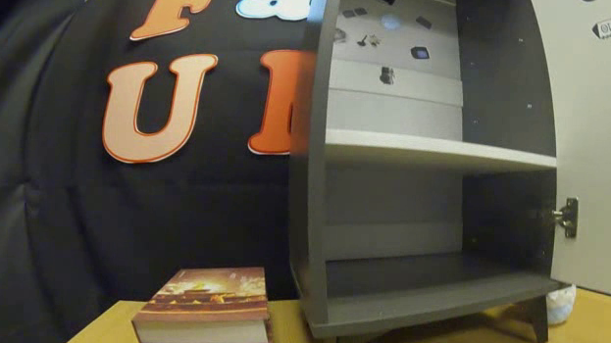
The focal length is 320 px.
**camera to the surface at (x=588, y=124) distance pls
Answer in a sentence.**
Seen from the camera, the surface at (x=588, y=124) lies at a depth of 29.1 cm.

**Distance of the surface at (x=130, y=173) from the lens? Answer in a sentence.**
Along the camera's viewing axis, the surface at (x=130, y=173) is 69.2 cm out.

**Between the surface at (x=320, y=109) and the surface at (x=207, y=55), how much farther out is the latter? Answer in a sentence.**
The camera's distance to the surface at (x=207, y=55) is greater than its distance to the surface at (x=320, y=109) by 43.5 cm.

